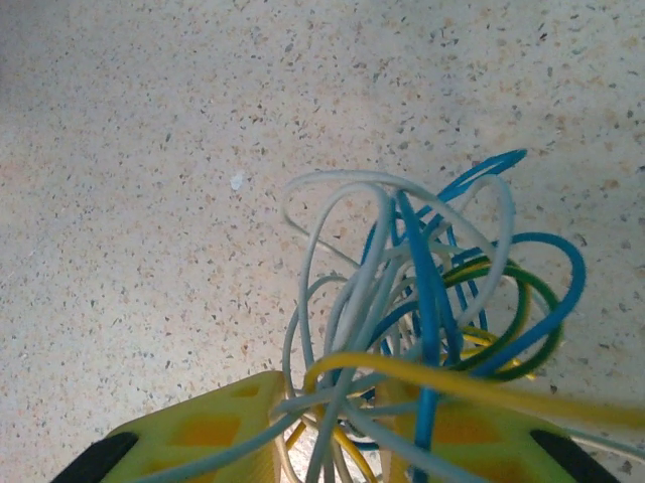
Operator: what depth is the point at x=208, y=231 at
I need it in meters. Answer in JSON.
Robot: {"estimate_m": 0.194}
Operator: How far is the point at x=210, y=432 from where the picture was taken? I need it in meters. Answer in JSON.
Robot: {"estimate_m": 0.071}
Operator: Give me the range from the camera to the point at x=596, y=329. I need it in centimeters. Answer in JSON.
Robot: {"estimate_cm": 11.4}
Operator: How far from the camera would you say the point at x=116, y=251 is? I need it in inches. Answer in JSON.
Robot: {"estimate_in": 8.8}
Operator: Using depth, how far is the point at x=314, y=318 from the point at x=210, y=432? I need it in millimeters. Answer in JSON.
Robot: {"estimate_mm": 88}
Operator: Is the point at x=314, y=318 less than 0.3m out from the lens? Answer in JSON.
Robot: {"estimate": true}
